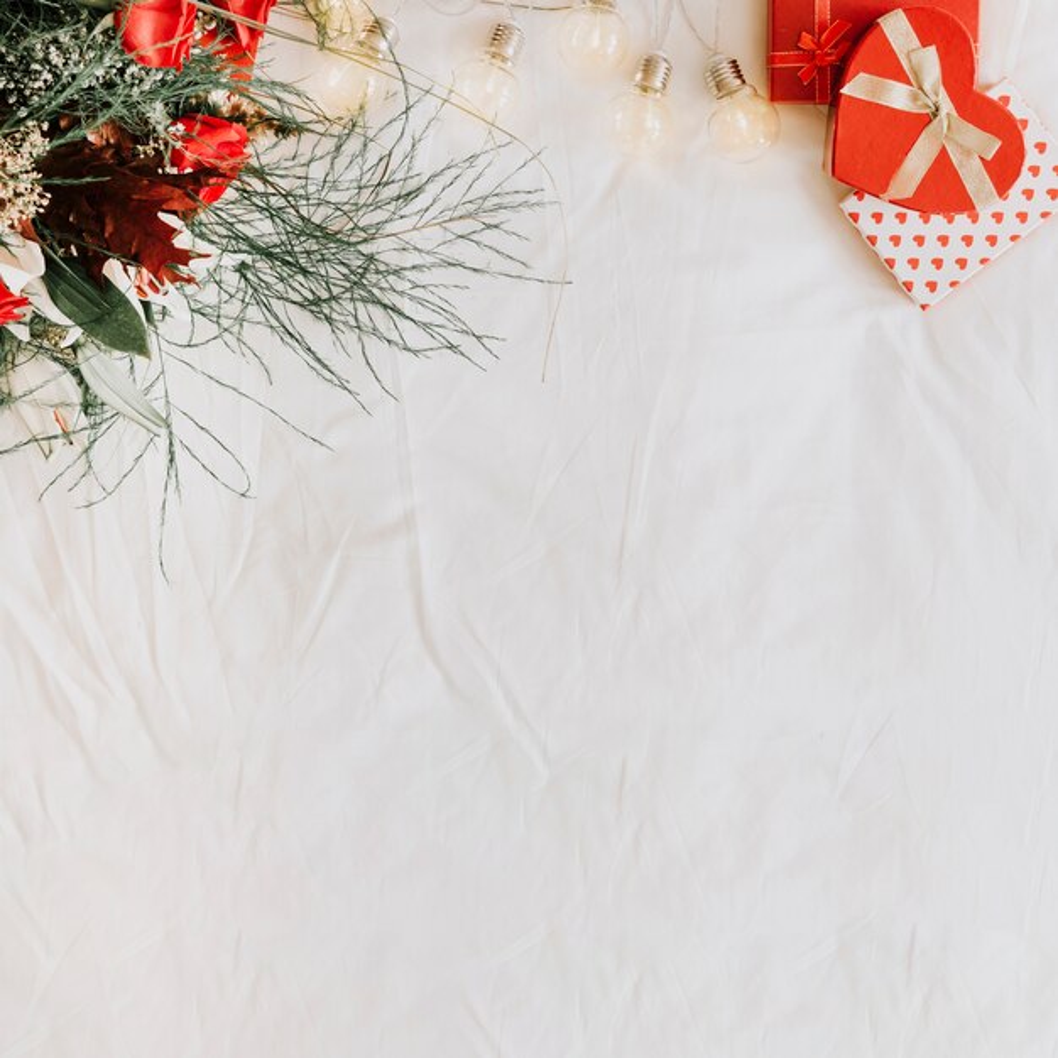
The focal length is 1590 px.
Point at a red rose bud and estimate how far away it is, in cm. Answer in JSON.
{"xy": [210, 151], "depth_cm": 95.7}
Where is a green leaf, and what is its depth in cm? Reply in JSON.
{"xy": [97, 308], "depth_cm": 93.3}
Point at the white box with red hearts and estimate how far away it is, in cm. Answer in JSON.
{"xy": [964, 234], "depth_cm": 114.2}
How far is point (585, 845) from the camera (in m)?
1.18
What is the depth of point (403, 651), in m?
1.18
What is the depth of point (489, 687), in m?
1.18
